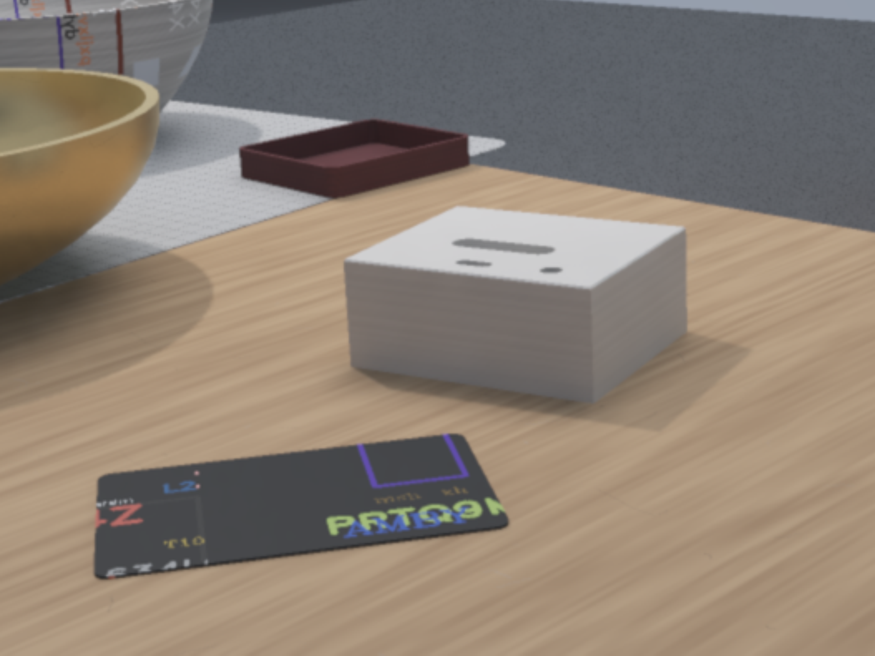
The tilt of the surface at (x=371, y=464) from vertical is 90 degrees.
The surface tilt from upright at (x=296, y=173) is 0 degrees.
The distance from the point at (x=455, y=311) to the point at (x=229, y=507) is 9.2cm.
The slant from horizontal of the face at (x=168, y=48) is 67 degrees.
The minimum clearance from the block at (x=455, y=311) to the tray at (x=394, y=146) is 14.8cm.
